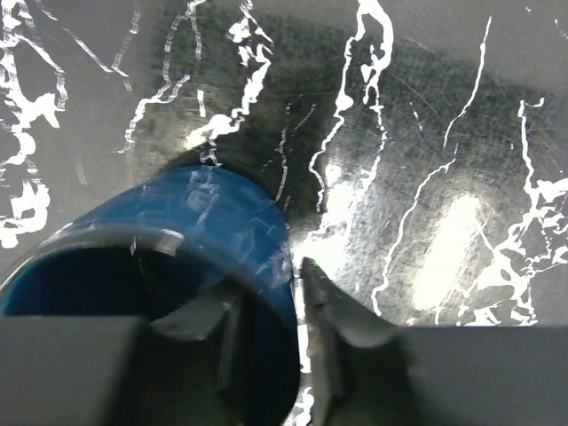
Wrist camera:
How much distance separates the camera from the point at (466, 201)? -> roughly 16.9 cm
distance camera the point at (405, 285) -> roughly 18.5 cm
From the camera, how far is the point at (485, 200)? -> roughly 16.9 cm
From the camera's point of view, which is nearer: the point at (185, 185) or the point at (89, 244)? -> the point at (89, 244)
